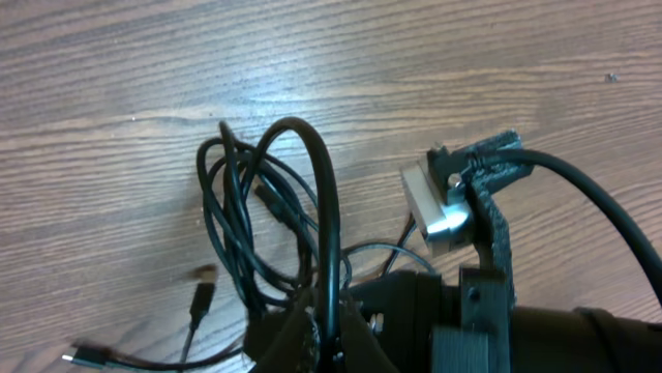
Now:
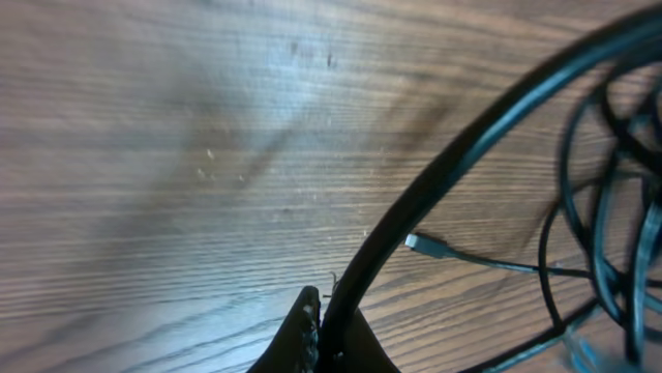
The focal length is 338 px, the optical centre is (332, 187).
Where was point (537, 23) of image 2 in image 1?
[401, 83]
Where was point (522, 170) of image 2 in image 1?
hidden
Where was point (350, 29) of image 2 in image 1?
[274, 117]
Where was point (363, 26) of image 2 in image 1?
[283, 113]
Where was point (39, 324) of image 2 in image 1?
[116, 330]
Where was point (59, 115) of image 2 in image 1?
[112, 203]
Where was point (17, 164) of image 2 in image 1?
[93, 235]
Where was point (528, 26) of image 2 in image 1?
[395, 87]
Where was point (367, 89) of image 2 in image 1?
[293, 150]
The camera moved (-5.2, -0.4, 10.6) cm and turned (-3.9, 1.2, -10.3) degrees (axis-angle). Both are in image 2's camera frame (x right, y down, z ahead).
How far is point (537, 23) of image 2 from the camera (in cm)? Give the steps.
In image 1: (401, 83)
Lens distortion: small
With the camera's turn undone = (401, 83) rotated by (3.9, -1.2, 10.3) degrees = (415, 72)
Shift in x = 415 - 537 = -122 px
Pixels from centre = 415 - 332 = 83 px
Depth = (focal length * move right - pixels from centre * move ahead) / shift = (338 * (-5.2) - 83 * 10.6) / (-122) = (-1757.6 - 879.8) / (-122) = -2637.4 / (-122) = 21.6 cm
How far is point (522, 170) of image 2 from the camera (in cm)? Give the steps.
In image 1: hidden, so can't triangulate
Depth by eye ~ 22.8 cm
